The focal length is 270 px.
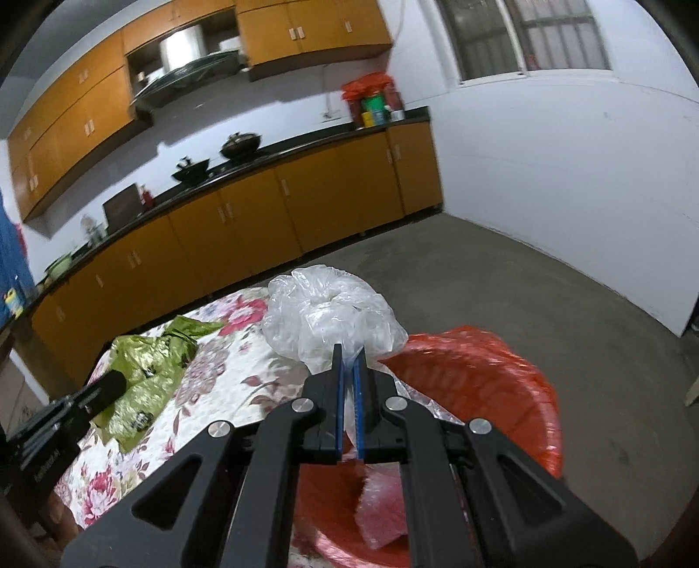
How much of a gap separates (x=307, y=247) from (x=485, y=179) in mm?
1265

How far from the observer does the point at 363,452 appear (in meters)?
0.066

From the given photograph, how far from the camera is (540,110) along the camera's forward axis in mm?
835

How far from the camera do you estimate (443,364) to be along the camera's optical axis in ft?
1.028

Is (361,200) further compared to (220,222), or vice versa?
(361,200)

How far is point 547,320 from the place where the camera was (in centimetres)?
85.6

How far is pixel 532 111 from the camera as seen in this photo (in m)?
0.884

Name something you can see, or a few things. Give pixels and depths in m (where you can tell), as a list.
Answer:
- clear plastic bag [327,321]
- red-lined bin [502,375]: 0.256 m

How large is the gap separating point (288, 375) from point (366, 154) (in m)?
1.645

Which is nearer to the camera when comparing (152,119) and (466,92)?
(466,92)

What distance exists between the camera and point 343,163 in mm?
1643

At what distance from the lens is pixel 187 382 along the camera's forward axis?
35.9 centimetres

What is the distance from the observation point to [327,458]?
0.217 feet

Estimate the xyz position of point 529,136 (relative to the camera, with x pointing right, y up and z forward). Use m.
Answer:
(0.917, 0.747, 0.988)

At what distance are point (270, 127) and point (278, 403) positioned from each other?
2.158m

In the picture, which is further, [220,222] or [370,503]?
[220,222]

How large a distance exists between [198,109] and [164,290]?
4.759 feet

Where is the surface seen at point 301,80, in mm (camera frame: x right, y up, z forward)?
(-391, 1689, 1741)
